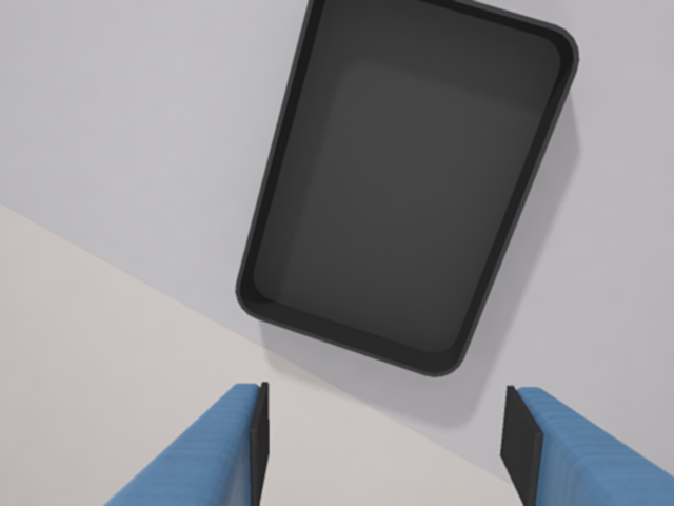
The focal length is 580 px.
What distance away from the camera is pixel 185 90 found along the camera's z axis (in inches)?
16.05

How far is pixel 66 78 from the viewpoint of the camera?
418 mm

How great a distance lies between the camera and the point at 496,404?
17.01 inches

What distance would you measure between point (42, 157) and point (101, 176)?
0.05 metres

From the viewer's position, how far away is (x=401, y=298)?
1.376 feet

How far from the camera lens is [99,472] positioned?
0.50 meters

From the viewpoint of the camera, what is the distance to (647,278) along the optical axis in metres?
0.39

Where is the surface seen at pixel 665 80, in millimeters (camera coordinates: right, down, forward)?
(206, -108, 363)

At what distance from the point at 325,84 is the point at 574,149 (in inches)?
6.70

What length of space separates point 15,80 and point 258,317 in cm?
25.1

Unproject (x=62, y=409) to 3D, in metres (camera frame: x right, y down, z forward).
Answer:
(-0.233, 0.133, 0.490)

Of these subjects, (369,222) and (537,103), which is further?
(369,222)

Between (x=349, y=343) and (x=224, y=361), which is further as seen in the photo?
(x=224, y=361)

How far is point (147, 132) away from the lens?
0.42m

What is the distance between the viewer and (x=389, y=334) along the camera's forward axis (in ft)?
1.40

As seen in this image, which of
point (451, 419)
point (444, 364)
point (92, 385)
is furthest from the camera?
point (92, 385)

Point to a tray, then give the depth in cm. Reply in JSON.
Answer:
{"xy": [401, 173], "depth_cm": 39.7}

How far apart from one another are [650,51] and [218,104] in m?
0.28
